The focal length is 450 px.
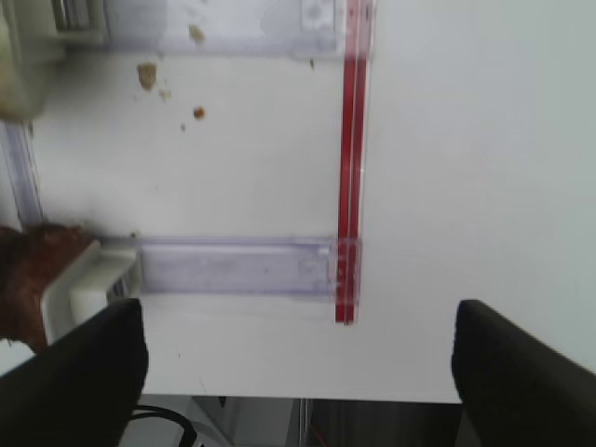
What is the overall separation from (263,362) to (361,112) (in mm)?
153

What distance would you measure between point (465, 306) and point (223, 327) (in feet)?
0.569

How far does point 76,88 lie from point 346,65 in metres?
0.126

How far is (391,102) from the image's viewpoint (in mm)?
212

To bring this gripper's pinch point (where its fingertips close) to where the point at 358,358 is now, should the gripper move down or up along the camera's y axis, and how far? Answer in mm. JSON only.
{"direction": "down", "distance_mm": 53}

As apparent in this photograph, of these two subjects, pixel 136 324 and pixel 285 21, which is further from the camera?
pixel 285 21

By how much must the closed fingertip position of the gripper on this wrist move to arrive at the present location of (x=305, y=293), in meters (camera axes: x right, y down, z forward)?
(0.003, 0.013, 0.130)

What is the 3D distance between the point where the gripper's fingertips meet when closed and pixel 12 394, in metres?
0.065

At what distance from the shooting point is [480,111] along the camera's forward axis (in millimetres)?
212

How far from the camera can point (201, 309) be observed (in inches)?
10.02

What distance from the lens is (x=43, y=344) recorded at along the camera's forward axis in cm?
19.0

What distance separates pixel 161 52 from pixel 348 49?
0.277ft

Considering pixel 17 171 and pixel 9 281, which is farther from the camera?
pixel 17 171

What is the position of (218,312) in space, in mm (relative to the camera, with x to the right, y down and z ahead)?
(-46, 58, 255)

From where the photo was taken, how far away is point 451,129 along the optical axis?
0.706 ft

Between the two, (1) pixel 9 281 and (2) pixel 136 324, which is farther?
(1) pixel 9 281

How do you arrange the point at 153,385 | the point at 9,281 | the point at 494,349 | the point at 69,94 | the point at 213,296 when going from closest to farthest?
1. the point at 494,349
2. the point at 9,281
3. the point at 69,94
4. the point at 213,296
5. the point at 153,385

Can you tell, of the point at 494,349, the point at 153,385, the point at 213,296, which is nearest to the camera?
the point at 494,349

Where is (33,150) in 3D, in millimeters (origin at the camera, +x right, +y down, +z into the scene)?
(-131, -29, 225)

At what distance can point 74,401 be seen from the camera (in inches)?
3.38

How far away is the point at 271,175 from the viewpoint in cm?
22.6

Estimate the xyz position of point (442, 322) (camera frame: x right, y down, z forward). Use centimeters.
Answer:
(7.9, 6.3, 25.3)

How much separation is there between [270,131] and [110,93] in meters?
0.077

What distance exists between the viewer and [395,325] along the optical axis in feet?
0.834

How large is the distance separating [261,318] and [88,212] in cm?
10.7

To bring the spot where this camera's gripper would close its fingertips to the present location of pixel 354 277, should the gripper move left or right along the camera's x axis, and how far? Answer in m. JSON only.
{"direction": "right", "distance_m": 0.029}

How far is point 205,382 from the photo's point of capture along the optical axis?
0.272 meters
